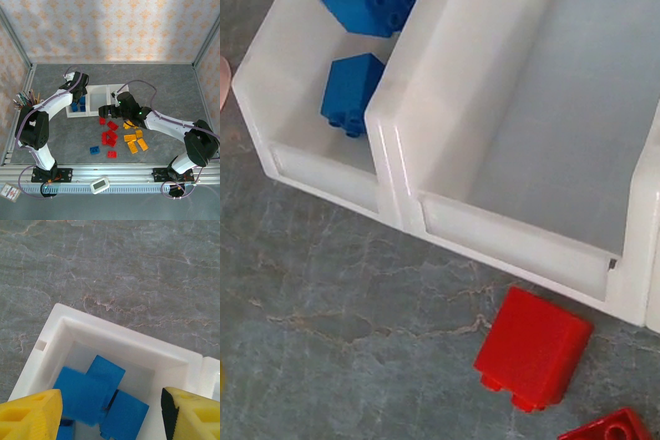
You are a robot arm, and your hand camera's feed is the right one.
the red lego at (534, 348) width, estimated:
4 centimeters
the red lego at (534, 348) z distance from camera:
20 centimeters
